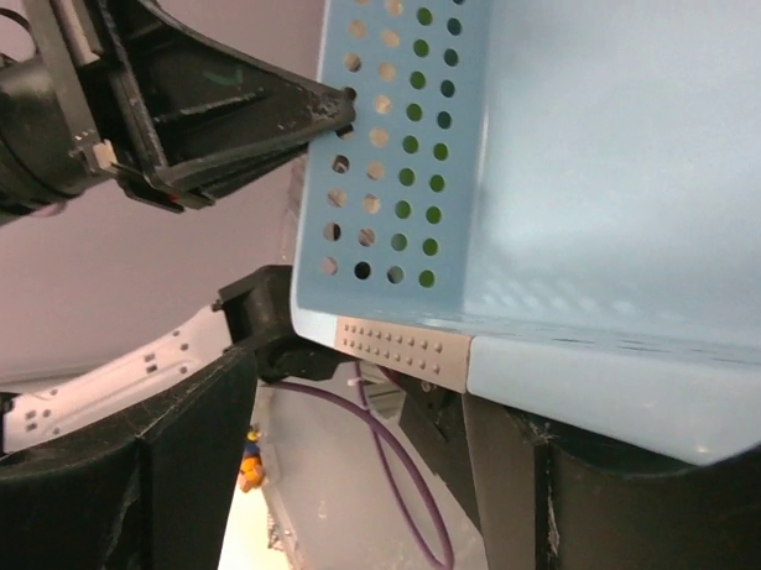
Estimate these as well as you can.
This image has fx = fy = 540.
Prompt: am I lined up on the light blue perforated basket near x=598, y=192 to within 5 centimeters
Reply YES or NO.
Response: NO

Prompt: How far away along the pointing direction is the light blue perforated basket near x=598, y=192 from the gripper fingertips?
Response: 6.9 centimeters

